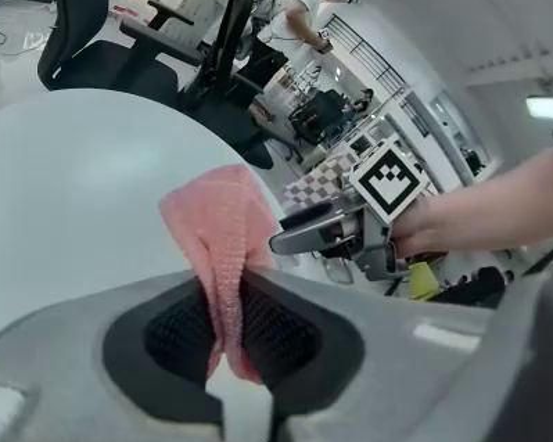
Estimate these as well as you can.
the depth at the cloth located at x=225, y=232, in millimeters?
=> 98 mm
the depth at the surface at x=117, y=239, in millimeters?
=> 170 mm
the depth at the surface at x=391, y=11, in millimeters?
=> 2243 mm
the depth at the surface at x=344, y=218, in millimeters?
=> 247 mm
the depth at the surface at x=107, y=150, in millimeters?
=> 189 mm
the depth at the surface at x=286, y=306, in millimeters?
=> 80 mm
